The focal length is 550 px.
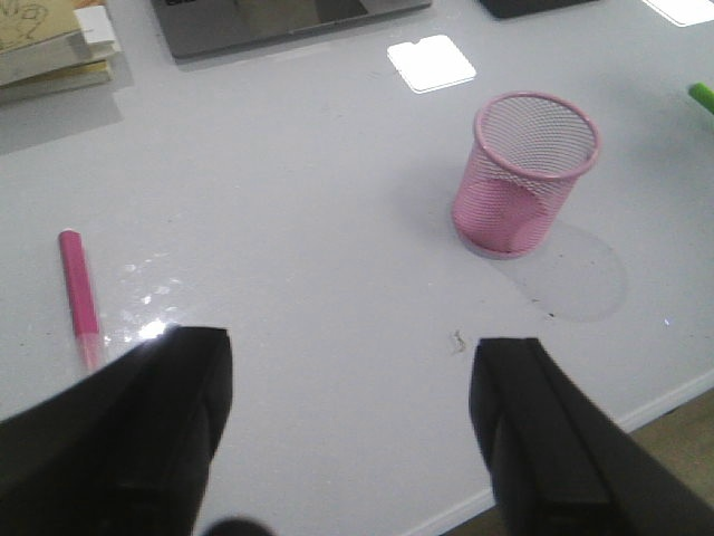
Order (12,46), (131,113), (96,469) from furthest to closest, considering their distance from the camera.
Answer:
1. (131,113)
2. (12,46)
3. (96,469)

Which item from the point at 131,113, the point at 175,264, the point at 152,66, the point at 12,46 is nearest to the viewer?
the point at 175,264

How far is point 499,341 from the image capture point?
4.28 inches

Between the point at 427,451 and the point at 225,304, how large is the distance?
175 mm

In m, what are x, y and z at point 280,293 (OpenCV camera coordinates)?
(-0.058, 0.038, 0.412)

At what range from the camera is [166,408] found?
8.6cm

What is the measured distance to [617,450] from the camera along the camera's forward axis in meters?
0.077

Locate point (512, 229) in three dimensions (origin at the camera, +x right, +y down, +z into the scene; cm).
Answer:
(11.7, -1.0, 41.3)

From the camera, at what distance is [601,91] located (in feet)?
1.881

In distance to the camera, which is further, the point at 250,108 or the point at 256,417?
the point at 250,108

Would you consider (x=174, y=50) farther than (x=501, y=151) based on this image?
Yes

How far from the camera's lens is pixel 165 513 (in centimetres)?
7.4

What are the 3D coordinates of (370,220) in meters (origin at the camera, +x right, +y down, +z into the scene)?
(0.011, -0.019, 0.457)

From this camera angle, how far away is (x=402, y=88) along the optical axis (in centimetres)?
56.1

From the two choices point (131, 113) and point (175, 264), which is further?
point (131, 113)

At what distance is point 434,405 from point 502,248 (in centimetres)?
14.0

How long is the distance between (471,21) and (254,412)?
0.502 metres

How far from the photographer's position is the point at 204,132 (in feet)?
1.675

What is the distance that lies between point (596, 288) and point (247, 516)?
0.977ft

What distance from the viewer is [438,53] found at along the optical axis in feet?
1.968

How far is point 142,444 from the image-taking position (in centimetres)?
7.9

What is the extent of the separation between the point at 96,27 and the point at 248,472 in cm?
44.3

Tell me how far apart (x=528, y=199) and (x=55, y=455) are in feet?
1.164
